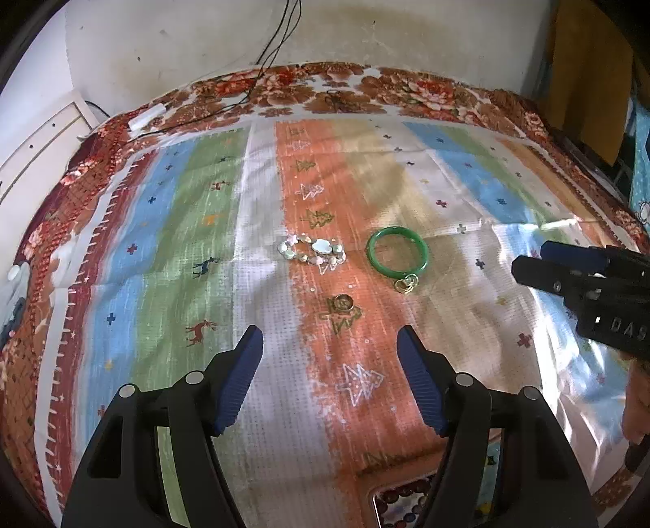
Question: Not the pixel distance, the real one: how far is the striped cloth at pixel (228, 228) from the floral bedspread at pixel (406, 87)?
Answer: Estimated: 773mm.

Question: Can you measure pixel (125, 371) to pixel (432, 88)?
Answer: I get 1052mm.

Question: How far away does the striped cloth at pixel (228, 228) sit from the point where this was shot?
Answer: I'd estimate 297mm.

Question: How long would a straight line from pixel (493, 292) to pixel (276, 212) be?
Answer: I get 292mm.

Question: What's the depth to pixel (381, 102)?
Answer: It's 614mm away.

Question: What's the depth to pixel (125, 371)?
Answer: It's about 176mm away.

